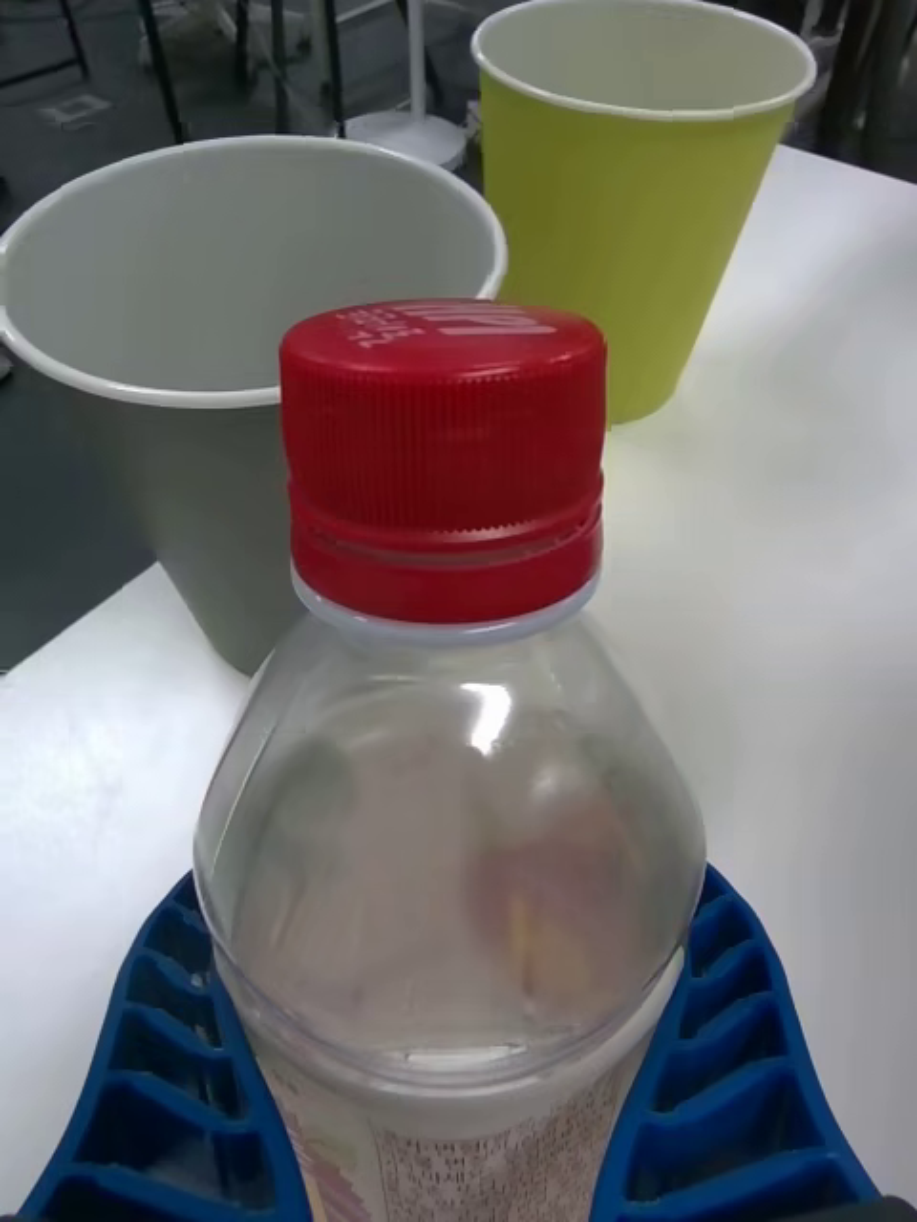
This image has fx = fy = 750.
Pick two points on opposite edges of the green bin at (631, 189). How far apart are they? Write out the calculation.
True size ~ 18.2 cm
Edges: (481, 129), (735, 243)
Size in the image = sqrt((735 - 481)**2 + (243 - 129)**2) = 278 px
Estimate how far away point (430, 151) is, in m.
2.415
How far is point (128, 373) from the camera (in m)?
0.380
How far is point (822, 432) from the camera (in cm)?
59.3
